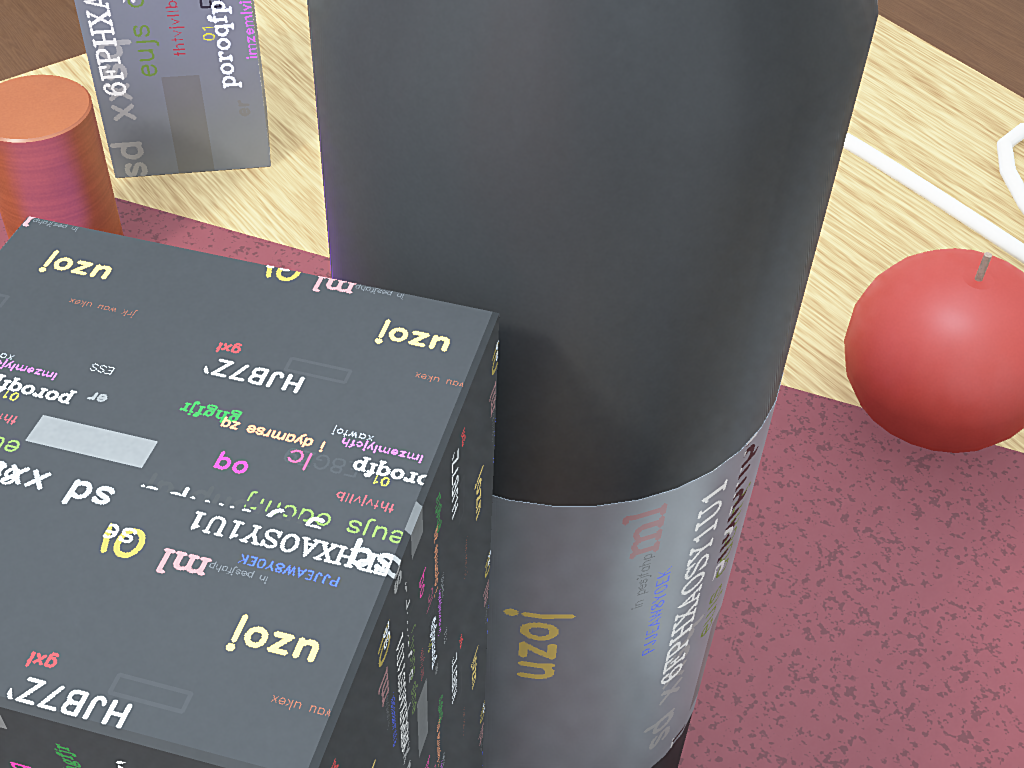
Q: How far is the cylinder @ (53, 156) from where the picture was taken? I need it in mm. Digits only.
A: 444
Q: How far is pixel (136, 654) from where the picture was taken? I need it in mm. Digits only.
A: 142
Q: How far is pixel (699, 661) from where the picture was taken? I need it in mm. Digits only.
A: 298
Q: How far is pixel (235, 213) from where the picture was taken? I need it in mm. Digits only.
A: 524
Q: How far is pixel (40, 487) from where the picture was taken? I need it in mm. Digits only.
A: 158
